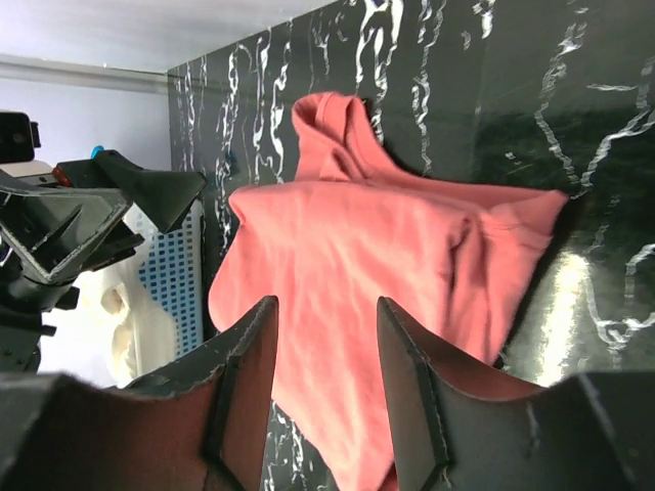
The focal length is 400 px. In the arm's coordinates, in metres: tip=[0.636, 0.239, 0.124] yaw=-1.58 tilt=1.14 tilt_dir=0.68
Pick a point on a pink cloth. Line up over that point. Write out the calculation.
Pink cloth: at (344, 235)
Going straight down, the gripper lands at: (451, 281)
Error right in the picture ≈ -0.075 m
Error up in the picture ≈ 0.019 m
Picture right, in the arm's axes = (cos(yaw), sin(yaw)) = (cos(-1.58), sin(-1.58)) = (-0.009, -1.000)
Picture up, in the arm's axes = (-sin(yaw), cos(yaw)) = (1.000, -0.009)
Move = error right × picture right + error up × picture up = -0.075 × (-0.009, -1.000) + 0.019 × (1.000, -0.009) = (0.020, 0.075) m
Goal = tip + move = (0.636, 0.239) + (0.020, 0.075) = (0.656, 0.314) m
Distance to move = √(0.020² + 0.075²) = 0.078 m
Lined up before moving (within 0.02 m)? 0.078 ≥ 0.02, so no
